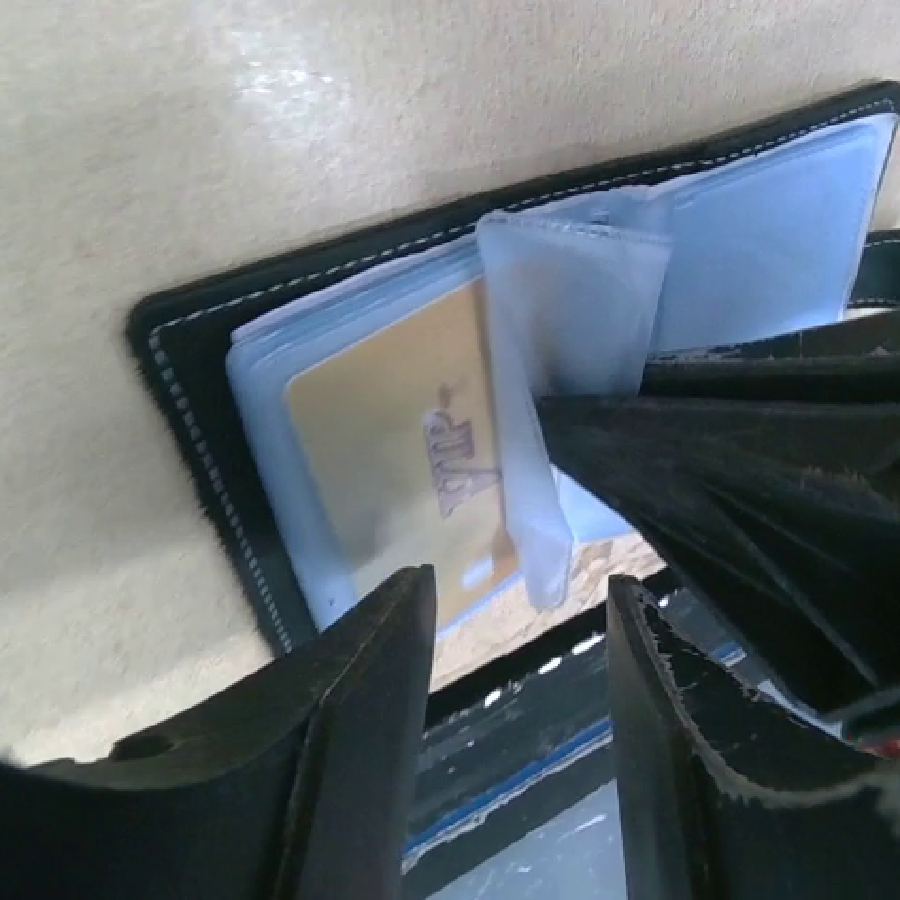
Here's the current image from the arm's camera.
To line the gripper up with the gold card at (x=391, y=448), it needs to move 2.3 centimetres left.
Moving straight along its axis, the tool tip reaches the level of the gold card at (x=391, y=448) after 1.9 centimetres.
